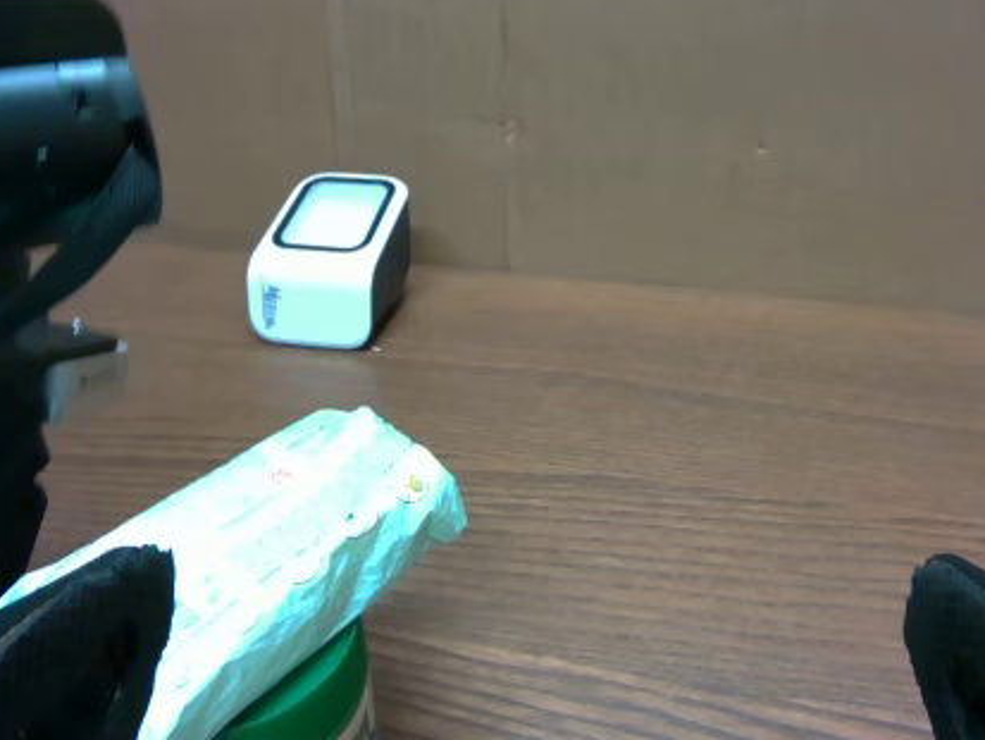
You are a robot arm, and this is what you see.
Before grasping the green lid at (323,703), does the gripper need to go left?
yes
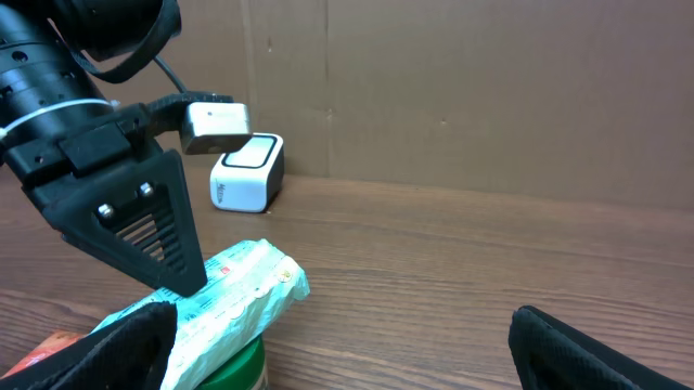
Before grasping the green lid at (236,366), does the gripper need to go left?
yes
